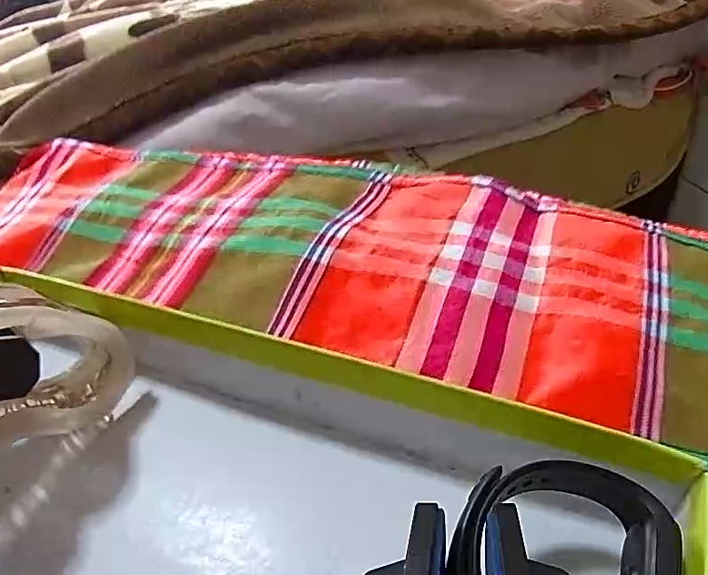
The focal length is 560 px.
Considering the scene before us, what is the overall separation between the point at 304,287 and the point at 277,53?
34.2 centimetres

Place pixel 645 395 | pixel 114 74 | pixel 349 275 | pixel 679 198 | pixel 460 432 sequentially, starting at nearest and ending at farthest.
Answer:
pixel 460 432
pixel 645 395
pixel 349 275
pixel 114 74
pixel 679 198

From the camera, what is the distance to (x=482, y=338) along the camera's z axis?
19.2 cm

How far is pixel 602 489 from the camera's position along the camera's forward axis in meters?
0.117

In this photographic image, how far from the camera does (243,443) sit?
17.2cm

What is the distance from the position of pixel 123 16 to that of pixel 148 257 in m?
0.727

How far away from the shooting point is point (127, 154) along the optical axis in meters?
0.335

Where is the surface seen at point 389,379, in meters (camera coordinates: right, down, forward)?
(0.009, 0.025, 0.151)

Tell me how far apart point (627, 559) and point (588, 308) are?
0.109 metres

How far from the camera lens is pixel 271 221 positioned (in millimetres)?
251

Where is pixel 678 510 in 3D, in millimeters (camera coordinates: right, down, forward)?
(85, 58, 121)

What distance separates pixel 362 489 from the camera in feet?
0.512

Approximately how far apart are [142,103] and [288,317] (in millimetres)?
353

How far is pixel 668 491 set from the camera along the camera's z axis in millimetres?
123

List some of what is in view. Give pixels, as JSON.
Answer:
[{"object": "black band", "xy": [582, 499]}]

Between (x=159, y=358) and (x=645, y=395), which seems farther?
(x=159, y=358)

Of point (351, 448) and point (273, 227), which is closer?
point (351, 448)

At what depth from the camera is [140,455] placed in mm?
172
